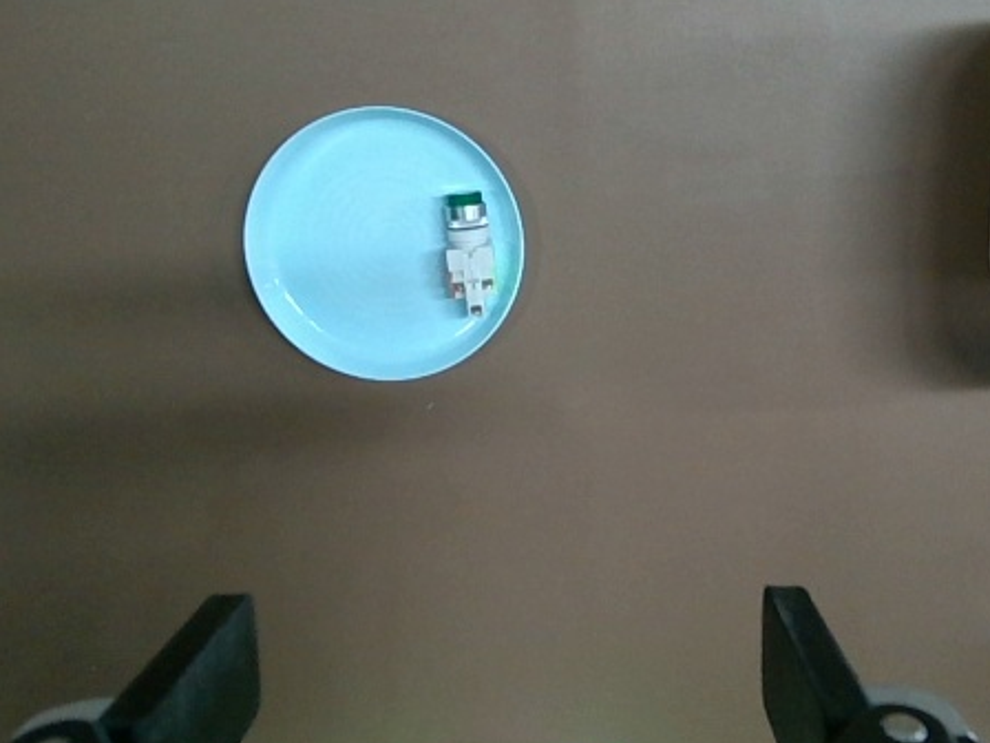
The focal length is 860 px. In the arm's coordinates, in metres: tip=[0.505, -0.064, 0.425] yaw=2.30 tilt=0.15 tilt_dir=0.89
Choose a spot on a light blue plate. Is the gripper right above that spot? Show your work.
Light blue plate: at (343, 237)
Where the gripper would land: (538, 230)
Offset right in the picture ≈ -0.132 m
Offset up in the picture ≈ -0.001 m
Picture right, in the arm's axes = (cos(yaw), sin(yaw)) = (cos(2.30), sin(2.30)) = (-0.666, 0.746)
Picture up, in the arm's axes = (-sin(yaw), cos(yaw)) = (-0.746, -0.666)
Move = offset right × picture right + offset up × picture up = -0.132 × (-0.666, 0.746) + (-0.001) × (-0.746, -0.666) = (0.089, -0.098) m
New position = tip + move = (0.505, -0.064) + (0.089, -0.098) = (0.594, -0.162) m
Length of the move = √(0.089² + (-0.098)²) = 0.132 m
Lined up (within 0.02 m)? 0.132 ≥ 0.02, so no
